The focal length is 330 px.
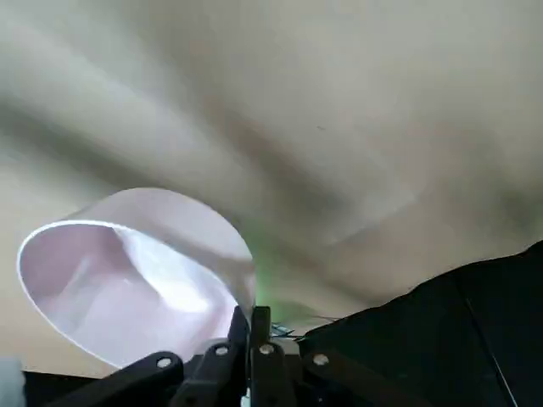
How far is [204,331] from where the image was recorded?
204mm

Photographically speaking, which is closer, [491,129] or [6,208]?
[491,129]

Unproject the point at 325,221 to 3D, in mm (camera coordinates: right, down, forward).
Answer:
(89, 28, 552)

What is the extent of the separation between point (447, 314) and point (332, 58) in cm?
66.5

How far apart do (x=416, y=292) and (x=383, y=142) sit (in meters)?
0.524

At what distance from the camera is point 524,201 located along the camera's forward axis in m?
0.550

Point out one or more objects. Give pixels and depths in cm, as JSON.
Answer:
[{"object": "bowl", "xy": [128, 284], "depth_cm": 20.6}]

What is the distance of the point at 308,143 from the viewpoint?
0.419 metres

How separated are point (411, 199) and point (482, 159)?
11.1cm

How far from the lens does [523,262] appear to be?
26.89 inches

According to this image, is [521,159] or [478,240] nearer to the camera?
[521,159]

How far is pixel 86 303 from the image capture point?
7.38 inches

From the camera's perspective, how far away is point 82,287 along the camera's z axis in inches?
7.32

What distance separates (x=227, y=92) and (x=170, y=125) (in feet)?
0.266

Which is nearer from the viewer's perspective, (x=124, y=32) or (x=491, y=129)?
(x=124, y=32)

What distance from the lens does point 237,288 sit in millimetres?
141

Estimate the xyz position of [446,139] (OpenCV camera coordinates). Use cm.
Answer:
(22.9, -8.6, 43.0)

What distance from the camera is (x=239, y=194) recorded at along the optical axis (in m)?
0.484
